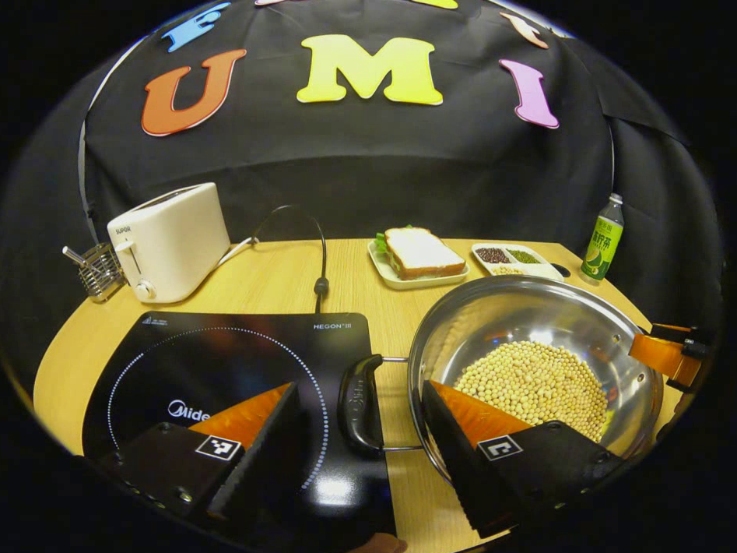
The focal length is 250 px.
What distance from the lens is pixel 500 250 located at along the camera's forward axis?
420mm

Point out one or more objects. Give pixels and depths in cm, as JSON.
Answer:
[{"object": "steel pot", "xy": [532, 325], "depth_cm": 21.7}, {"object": "wooden table", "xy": [275, 278], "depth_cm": 36.2}]

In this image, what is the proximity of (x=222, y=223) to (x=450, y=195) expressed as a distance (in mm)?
504

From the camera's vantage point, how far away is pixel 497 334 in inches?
8.45

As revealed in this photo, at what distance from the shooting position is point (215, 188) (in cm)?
37.0

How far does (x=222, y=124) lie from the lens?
38.5cm

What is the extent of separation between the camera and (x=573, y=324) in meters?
0.200

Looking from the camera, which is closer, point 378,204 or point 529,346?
point 529,346

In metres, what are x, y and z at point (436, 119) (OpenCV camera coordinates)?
(0.154, -0.406, 0.446)

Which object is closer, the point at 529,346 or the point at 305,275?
the point at 529,346

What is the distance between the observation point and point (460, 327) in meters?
0.200

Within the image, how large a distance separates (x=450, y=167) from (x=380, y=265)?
13.47 inches

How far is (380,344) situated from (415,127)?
511 mm

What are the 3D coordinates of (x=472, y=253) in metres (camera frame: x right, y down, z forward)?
(0.195, -0.050, 0.439)

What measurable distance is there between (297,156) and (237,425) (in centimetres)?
53.7

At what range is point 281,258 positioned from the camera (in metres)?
0.427

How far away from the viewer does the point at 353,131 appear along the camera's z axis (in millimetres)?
450
